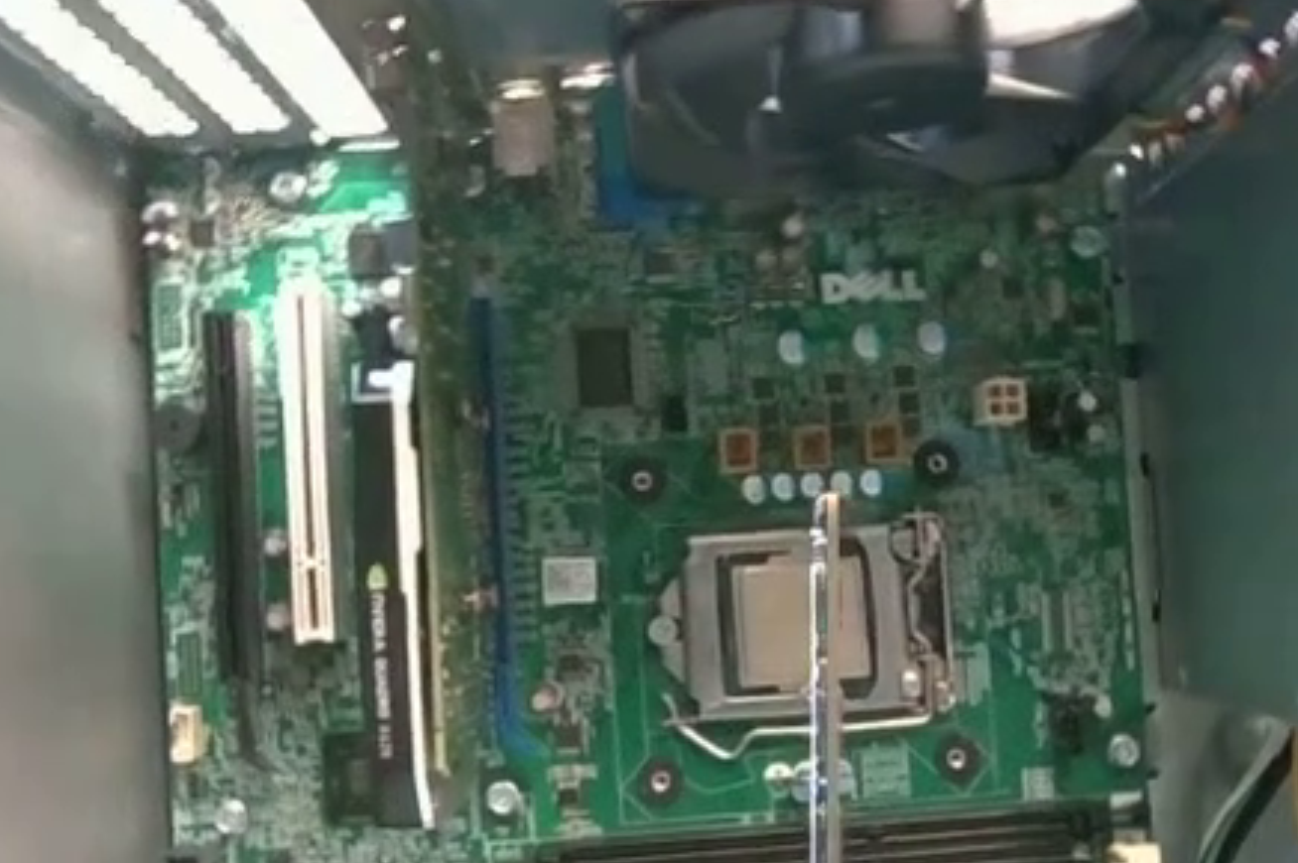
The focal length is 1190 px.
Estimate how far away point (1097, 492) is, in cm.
30.7
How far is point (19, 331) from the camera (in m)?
0.242
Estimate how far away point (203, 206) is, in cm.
29.4
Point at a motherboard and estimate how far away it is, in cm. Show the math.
Pixel: (507, 421)
Opposite edges: (166, 644), (1128, 576)
Apparent size = sqrt((1128 - 166)**2 + (644 - 576)**2) = 964 px
Physical size ~ 24.2 cm
Depth = focal length * physical size / apparent size = 1190 * 24.2 / 964 = 29.9 cm
